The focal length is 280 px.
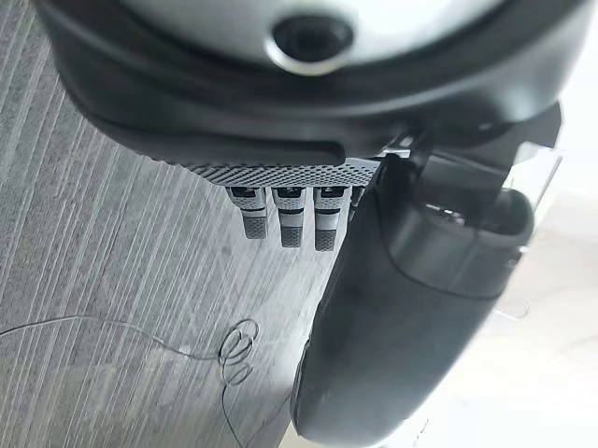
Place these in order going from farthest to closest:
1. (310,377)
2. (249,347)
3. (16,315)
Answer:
(249,347)
(16,315)
(310,377)

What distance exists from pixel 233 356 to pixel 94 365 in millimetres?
515

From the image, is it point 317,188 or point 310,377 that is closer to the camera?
point 310,377

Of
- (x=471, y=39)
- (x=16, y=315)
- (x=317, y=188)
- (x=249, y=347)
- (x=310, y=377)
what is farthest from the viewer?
(x=249, y=347)

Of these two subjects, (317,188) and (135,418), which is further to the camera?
(135,418)

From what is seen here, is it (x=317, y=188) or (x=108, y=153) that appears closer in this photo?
(x=317, y=188)

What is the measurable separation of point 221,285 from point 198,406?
20.80 inches

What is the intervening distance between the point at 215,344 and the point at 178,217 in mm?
551

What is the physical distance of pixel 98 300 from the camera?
0.700m

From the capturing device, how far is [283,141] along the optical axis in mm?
61

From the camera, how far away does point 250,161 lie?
0.231 ft

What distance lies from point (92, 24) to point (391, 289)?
0.220ft

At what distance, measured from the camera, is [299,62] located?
0.051m

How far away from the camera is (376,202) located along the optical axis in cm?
5.7

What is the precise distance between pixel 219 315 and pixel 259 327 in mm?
267

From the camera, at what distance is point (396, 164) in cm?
5.4

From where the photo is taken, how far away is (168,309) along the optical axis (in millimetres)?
867

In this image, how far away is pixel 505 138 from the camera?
0.052m

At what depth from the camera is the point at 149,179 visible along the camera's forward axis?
0.687 metres

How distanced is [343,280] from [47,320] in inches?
33.24

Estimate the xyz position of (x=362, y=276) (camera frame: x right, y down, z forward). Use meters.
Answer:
(0.010, 0.008, 0.057)

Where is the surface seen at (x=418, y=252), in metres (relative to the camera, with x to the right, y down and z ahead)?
(0.019, 0.003, 0.051)

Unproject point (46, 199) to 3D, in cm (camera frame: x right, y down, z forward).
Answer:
(-51.9, -7.1, 55.2)
